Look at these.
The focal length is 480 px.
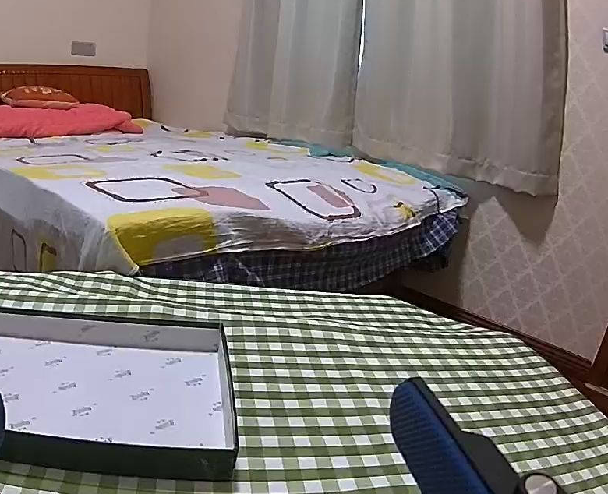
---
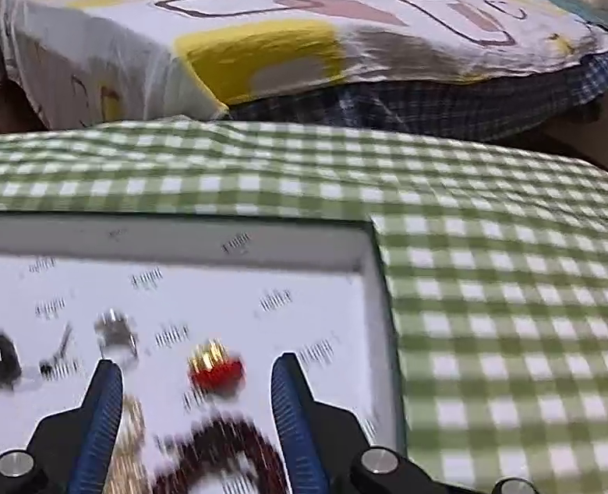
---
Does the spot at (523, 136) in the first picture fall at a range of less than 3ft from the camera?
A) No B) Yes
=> A
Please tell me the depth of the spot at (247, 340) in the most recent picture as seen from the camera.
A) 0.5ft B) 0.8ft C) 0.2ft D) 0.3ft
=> B
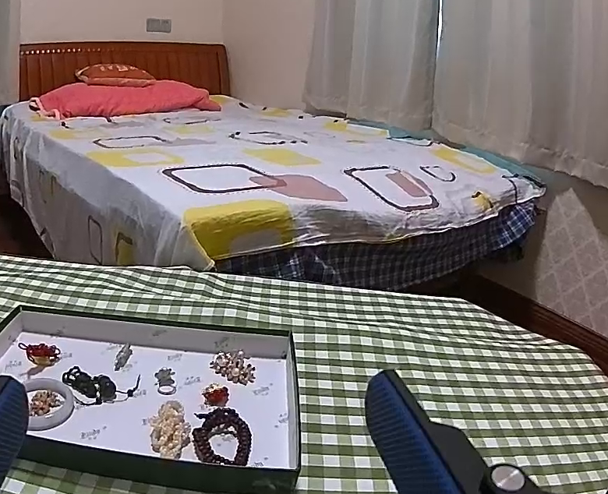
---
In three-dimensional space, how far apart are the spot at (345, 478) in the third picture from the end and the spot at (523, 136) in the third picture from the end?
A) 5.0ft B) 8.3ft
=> A
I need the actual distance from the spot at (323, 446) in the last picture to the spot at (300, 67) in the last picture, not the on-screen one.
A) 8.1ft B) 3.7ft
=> A
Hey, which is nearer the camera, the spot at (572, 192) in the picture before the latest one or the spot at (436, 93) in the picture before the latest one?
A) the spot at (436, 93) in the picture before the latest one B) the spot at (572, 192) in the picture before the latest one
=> B
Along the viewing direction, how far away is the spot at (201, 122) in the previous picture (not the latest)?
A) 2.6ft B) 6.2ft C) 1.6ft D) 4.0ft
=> C
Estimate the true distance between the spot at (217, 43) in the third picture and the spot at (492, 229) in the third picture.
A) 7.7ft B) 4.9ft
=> A
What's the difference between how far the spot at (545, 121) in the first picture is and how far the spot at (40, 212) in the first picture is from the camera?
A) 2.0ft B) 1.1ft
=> A
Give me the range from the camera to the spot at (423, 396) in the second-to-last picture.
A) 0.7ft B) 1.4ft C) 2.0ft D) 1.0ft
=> A
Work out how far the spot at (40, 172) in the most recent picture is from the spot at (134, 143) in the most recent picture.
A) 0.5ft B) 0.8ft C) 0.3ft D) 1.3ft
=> D
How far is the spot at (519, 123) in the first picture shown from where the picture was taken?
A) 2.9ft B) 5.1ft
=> B
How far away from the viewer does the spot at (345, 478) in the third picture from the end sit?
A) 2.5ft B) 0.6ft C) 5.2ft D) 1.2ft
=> D
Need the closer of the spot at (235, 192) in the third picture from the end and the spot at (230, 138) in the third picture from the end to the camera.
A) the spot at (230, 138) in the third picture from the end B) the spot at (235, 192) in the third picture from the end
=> B
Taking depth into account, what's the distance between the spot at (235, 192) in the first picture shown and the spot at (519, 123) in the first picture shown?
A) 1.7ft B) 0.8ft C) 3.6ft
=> C
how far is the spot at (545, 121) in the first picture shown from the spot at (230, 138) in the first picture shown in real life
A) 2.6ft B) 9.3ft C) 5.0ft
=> C
